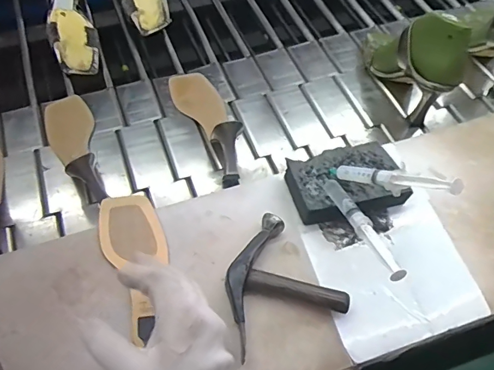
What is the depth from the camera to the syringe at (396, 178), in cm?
43.3
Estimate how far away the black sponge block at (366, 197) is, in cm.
51.5
